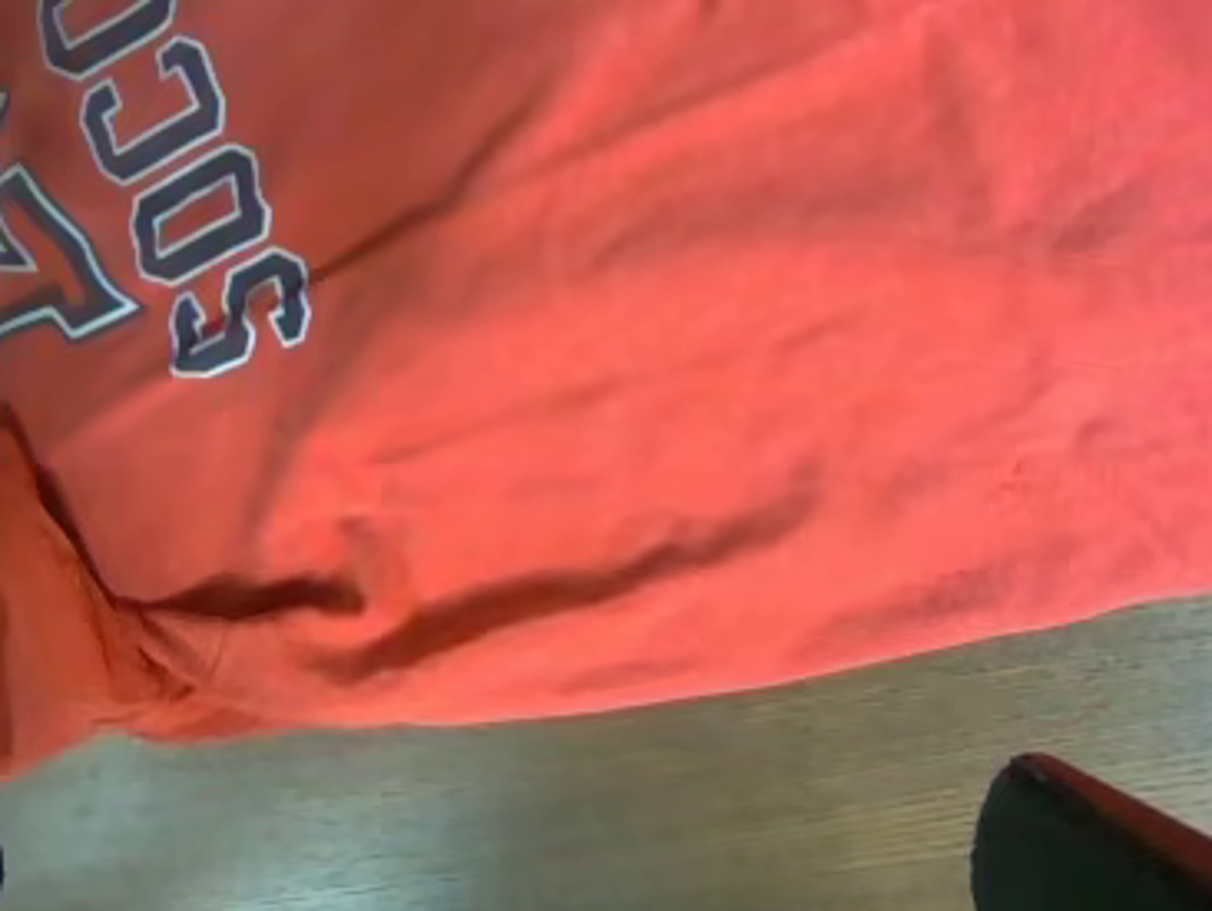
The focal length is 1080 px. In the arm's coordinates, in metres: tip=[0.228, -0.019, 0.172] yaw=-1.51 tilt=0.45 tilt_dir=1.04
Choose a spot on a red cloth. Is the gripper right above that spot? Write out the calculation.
Red cloth: at (895, 190)
Going straight down, the gripper lands at: (757, 444)
Gap right in the picture ≈ 0.027 m
Gap up in the picture ≈ 0.058 m
Picture right, in the arm's axes = (cos(yaw), sin(yaw)) = (cos(-1.51), sin(-1.51)) = (0.061, -0.998)
Picture up, in the arm's axes = (-sin(yaw), cos(yaw)) = (0.998, 0.061)
Move = gap right · picture right + gap up · picture up = 0.027 · (0.061, -0.998) + 0.058 · (0.998, 0.061) = (0.060, -0.023) m
Target = tip + move = (0.228, -0.019) + (0.060, -0.023) = (0.288, -0.042) m
Distance to move = √(0.060² + (-0.023)²) = 0.064 m
Lined up (within 0.02 m)? 0.064 ≥ 0.02, so no
